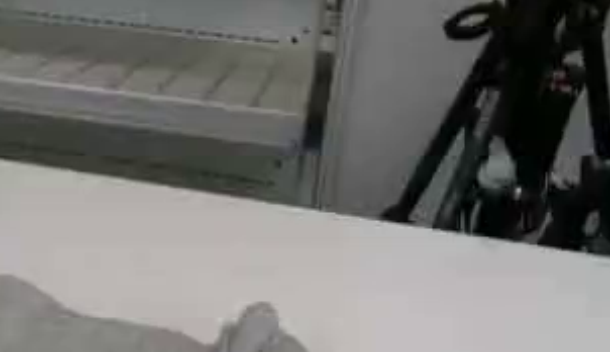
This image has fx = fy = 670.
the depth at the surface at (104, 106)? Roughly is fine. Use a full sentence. The estimated depth of the surface at (104, 106) from the camera is 77 centimeters.
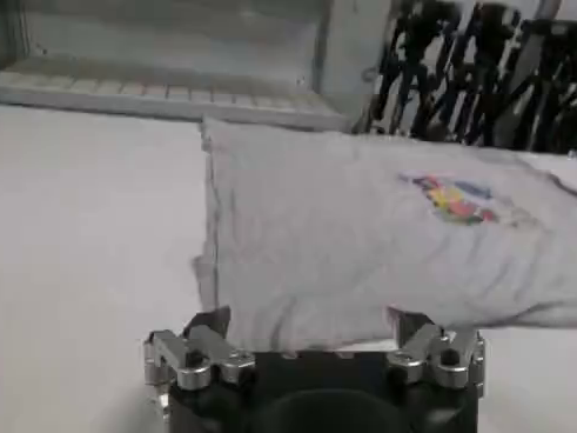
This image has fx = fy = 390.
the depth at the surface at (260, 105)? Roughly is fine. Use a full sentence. The estimated depth of the surface at (260, 105) from the camera is 106 centimeters.
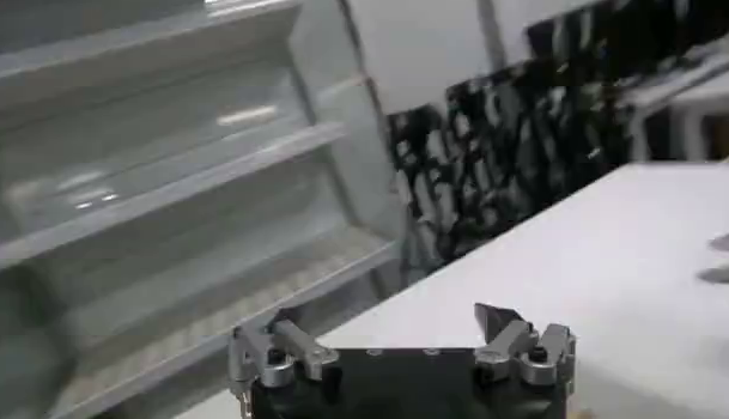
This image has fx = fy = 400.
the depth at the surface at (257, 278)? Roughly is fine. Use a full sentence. The estimated depth of the surface at (257, 278) from the camera is 124 centimeters.
